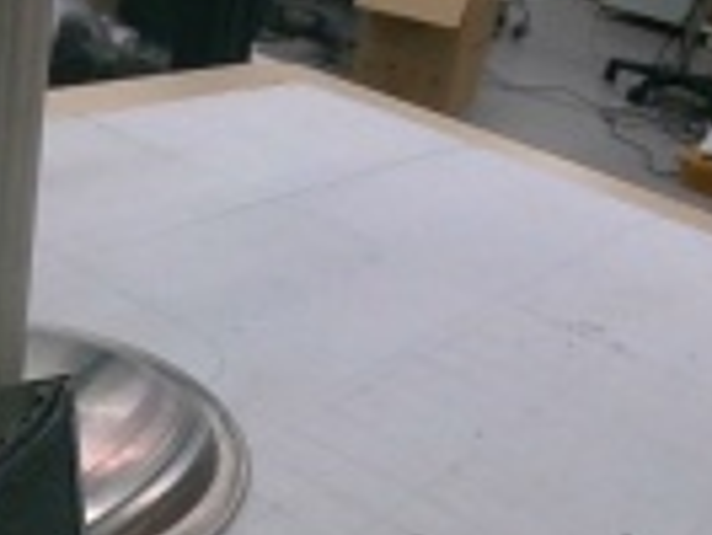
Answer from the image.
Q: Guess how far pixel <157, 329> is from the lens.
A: 41.1 centimetres
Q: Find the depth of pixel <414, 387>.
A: 40.5 centimetres
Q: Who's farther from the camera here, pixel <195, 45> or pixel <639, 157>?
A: pixel <639, 157>
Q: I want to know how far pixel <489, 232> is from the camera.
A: 56.5 centimetres
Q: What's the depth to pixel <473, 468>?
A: 36.5 centimetres
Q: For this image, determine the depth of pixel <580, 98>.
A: 336.6 centimetres
